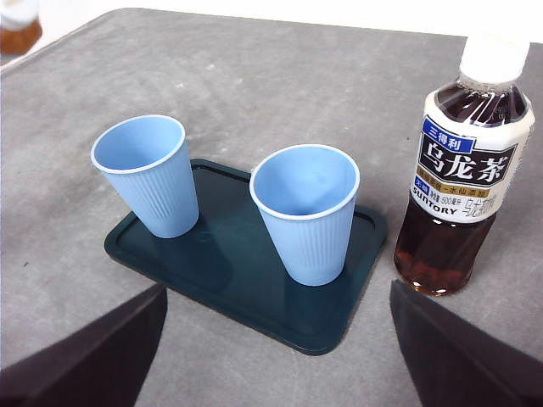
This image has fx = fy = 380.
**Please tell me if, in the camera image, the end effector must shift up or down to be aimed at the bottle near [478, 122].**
up

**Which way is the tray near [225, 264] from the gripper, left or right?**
left

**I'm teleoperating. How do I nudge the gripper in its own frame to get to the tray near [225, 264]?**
0.051 meters to the left, 0.117 meters down and 0.215 meters forward

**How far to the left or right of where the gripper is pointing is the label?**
0.108 meters to the right

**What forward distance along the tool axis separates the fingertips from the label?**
about 0.111 meters

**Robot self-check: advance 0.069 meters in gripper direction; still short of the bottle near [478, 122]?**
yes

